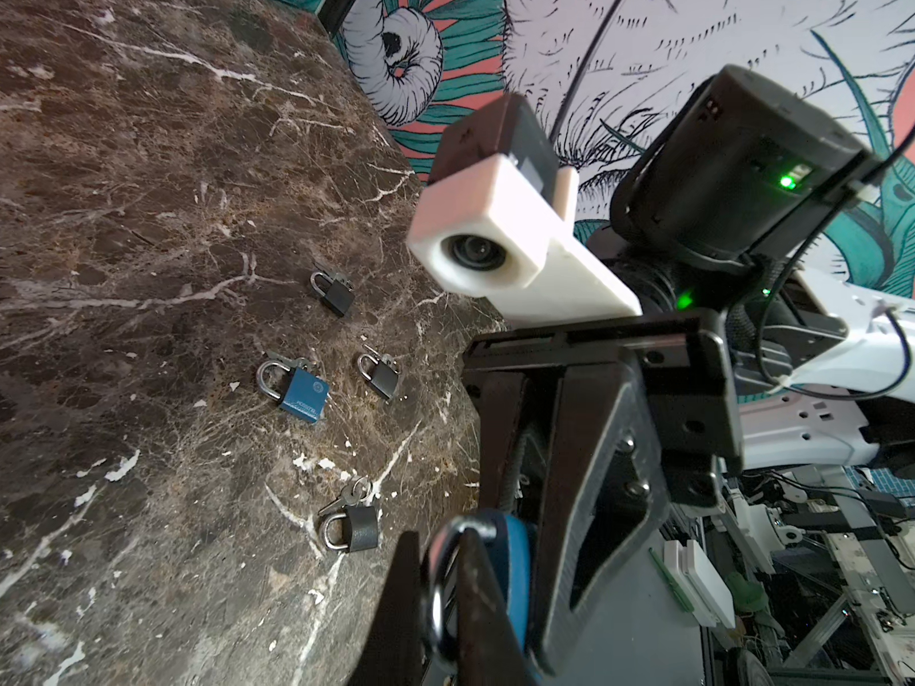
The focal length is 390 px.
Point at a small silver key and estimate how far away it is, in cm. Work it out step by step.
Position in the image: (355, 494)
Opposite edges: (320, 516), (371, 486)
Span in the image = sqrt((371 - 320)**2 + (516 - 486)**2) = 59 px
Real span ~ 5.1 cm
Depth = focal length * real span / span in the image = 390 * 5.1 / 59 = 33.7 cm
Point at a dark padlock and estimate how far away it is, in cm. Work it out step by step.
Position in the image: (336, 296)
Opposite edges: (314, 271), (349, 306)
Span in the image = sqrt((349 - 314)**2 + (306 - 271)**2) = 49 px
Real span ~ 5.2 cm
Depth = focal length * real span / span in the image = 390 * 5.2 / 49 = 41.4 cm
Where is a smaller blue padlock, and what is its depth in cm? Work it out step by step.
Position in the image: (306, 396)
Opposite edges: (258, 368), (323, 406)
Span in the image = sqrt((323 - 258)**2 + (406 - 368)**2) = 75 px
Real span ~ 6.3 cm
Depth = focal length * real span / span in the image = 390 * 6.3 / 75 = 32.8 cm
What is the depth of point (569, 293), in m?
0.137
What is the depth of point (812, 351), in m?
0.220
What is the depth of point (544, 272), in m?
0.128
